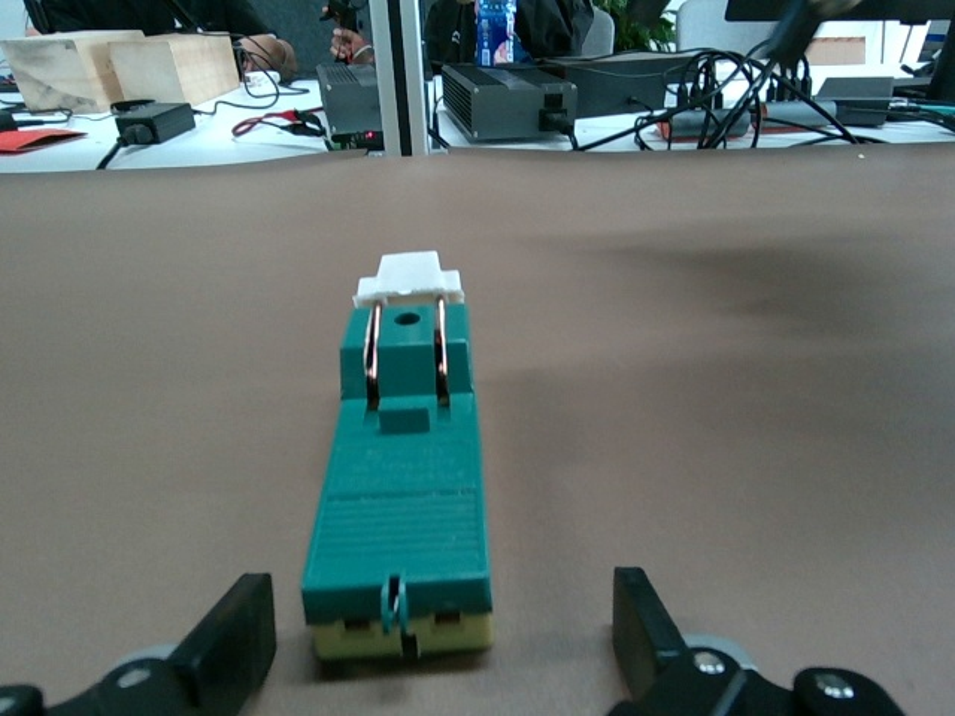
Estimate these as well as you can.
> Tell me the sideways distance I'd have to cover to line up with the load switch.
Left 1.0 centimeters.
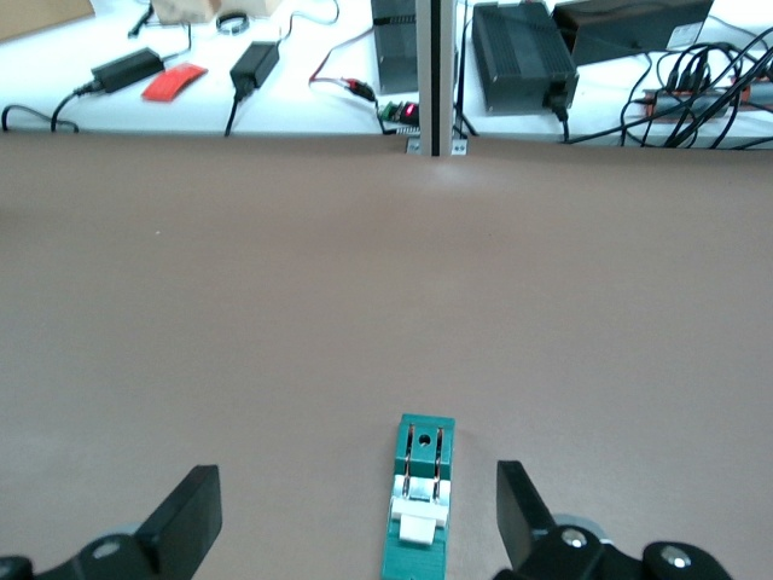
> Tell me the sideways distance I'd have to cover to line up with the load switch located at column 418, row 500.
Right 3.0 centimeters.
